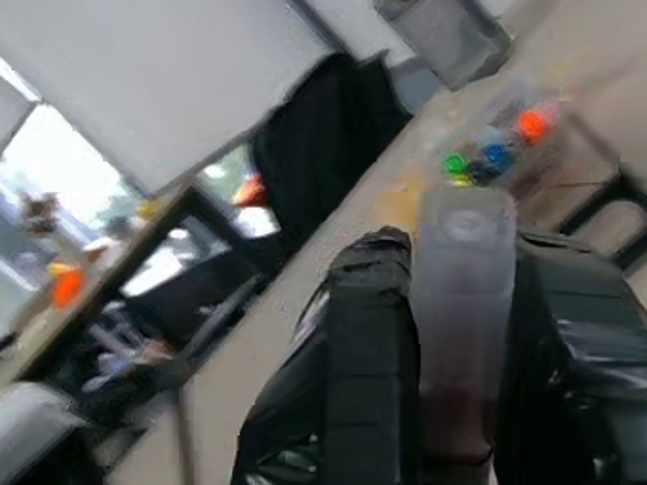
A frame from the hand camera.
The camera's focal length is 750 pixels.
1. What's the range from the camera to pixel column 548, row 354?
Approximately 6.7 cm.
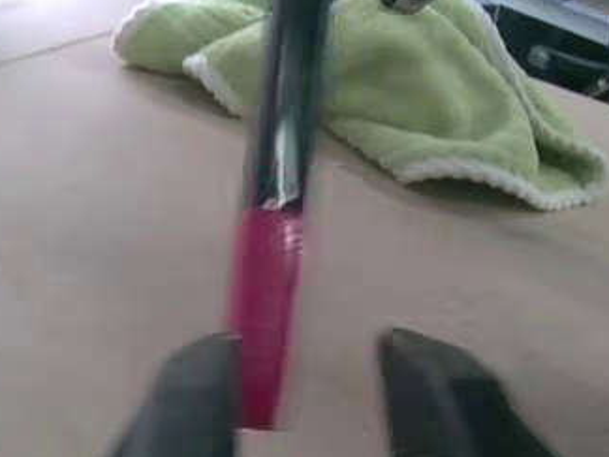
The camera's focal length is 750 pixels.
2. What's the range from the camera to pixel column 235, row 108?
Approximately 38.7 cm.
